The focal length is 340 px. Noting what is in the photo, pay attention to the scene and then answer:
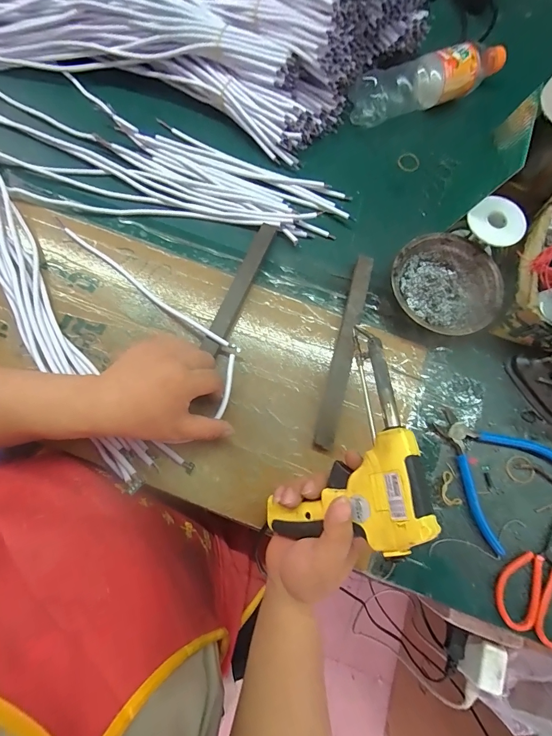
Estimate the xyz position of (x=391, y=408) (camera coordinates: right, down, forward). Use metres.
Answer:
(0.097, 0.034, 0.289)

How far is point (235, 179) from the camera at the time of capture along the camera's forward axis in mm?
460

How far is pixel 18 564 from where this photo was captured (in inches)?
8.92

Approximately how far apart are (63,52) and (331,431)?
63.1cm

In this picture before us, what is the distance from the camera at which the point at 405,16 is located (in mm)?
458

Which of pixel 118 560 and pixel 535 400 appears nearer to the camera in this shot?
pixel 118 560

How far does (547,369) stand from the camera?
394mm

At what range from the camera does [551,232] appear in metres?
0.412

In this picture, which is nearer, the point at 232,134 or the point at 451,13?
the point at 232,134

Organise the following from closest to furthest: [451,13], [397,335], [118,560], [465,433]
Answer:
1. [118,560]
2. [465,433]
3. [397,335]
4. [451,13]

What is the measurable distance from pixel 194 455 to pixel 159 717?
7.91 inches

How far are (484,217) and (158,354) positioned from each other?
0.392 m

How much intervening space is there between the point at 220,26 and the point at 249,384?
0.440 metres

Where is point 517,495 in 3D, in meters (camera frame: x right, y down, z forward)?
(0.263, 0.139, 0.375)

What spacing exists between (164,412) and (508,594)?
38.8 cm

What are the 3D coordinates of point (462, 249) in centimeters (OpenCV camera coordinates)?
(22.8, -14.5, 42.1)

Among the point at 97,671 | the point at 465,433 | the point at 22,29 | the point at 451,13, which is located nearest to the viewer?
the point at 97,671

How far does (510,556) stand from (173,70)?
0.721 m

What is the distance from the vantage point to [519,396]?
40.5 centimetres

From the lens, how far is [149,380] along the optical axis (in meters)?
0.302

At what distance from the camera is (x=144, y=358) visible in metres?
0.309

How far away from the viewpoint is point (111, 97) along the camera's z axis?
509 mm

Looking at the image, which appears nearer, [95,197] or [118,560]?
[118,560]
